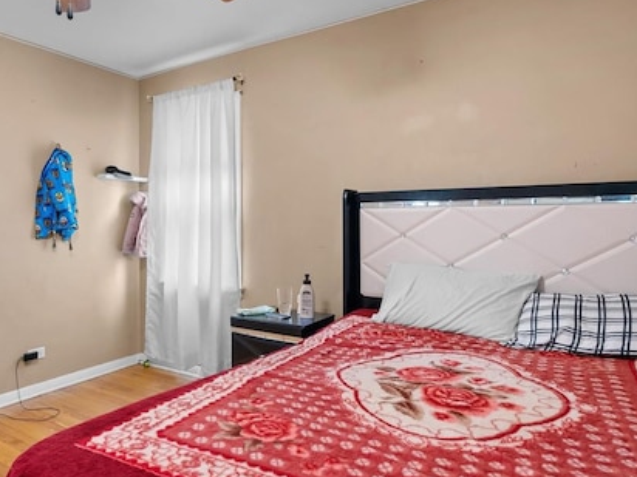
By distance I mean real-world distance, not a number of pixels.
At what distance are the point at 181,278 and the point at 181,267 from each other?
0.09 m

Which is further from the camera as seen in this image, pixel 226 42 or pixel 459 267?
pixel 226 42

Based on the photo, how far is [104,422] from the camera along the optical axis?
1.20m

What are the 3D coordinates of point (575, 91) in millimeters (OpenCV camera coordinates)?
(1284, -748, 2415)

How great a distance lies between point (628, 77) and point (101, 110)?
3.55 meters

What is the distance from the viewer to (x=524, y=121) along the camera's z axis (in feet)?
8.28

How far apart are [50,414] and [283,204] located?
2.12 meters

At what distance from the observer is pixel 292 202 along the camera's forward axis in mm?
3198

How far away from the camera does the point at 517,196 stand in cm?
247

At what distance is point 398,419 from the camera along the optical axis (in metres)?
1.28

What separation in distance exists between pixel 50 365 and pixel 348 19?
129 inches

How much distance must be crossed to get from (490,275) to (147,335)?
279 centimetres

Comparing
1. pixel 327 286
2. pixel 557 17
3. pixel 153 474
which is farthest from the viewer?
pixel 327 286

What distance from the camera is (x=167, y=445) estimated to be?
1085mm

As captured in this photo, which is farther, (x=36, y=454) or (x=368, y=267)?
(x=368, y=267)

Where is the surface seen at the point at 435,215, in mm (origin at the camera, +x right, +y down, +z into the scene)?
(652, -137, 2661)

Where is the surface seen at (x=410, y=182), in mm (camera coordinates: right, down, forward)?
(546, -344, 2810)

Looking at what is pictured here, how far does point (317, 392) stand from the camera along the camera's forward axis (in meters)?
1.45

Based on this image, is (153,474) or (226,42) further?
(226,42)

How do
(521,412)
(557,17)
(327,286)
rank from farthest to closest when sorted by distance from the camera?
(327,286), (557,17), (521,412)

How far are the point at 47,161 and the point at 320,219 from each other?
2102mm

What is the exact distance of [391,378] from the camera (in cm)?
160

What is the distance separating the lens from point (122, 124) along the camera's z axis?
3.76 metres
